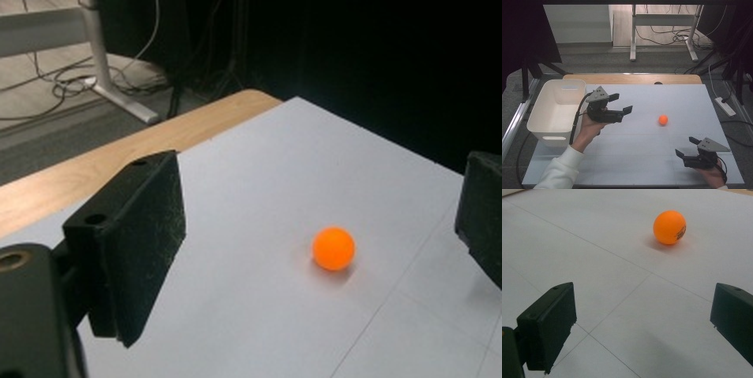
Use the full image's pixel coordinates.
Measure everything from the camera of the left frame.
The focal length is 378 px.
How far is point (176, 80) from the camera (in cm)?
205.8
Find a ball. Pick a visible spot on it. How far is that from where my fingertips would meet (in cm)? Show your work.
Where the fingertips would meet: at (313, 190), depth ≈ 10.8 cm
Ball: at (333, 249), depth ≈ 34.1 cm
Ahead = object depth − fingertip depth = 34.1 − 10.8 = 23.3 cm
Right of the fingertips ≈ 2.9 cm
Down from the fingertips ≈ 4.3 cm
Distance = √(ahead² + right² + down²) = √(23.3² + 2.9² + 4.3²) = 23.9 cm
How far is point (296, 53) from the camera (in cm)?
151.3
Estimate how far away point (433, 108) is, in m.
1.181
